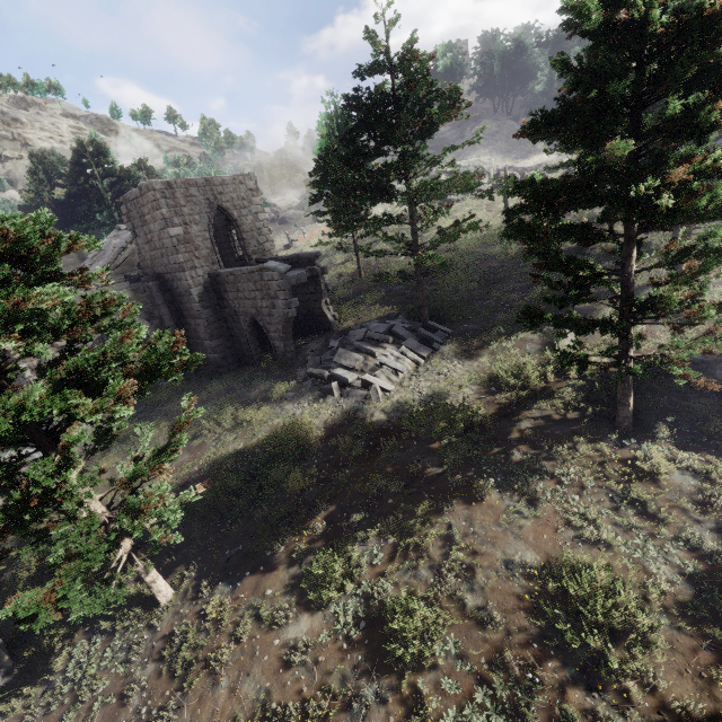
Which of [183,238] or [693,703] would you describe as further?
[183,238]

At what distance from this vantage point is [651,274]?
16438 mm

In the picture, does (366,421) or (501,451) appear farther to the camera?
(366,421)

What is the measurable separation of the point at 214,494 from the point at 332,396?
17.4 ft

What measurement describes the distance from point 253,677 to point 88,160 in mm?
55168

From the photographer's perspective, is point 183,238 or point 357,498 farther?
point 183,238

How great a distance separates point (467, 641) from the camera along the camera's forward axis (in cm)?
615

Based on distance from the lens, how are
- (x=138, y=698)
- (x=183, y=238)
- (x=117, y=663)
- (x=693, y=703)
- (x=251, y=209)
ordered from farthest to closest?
(x=251, y=209) > (x=183, y=238) > (x=117, y=663) > (x=138, y=698) > (x=693, y=703)

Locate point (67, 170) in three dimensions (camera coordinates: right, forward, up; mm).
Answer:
(-34063, 41844, 22033)

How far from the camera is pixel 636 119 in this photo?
269 inches

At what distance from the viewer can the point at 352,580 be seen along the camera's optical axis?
25.5ft

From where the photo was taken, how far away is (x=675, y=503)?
287 inches

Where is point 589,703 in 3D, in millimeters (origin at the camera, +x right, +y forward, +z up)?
(3305, 5223, -4953)

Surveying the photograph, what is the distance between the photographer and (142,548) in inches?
409

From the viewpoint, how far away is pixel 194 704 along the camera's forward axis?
21.9 feet

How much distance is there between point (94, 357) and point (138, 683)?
693 cm

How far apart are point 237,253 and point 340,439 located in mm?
17765

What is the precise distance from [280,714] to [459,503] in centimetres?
506

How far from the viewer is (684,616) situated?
19.3ft

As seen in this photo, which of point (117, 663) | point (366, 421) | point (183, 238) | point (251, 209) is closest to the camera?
point (117, 663)

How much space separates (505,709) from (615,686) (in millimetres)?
1616

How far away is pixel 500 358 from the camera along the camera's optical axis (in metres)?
13.2

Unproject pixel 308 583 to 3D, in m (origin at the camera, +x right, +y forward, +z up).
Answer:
(-1.13, 7.79, -4.81)
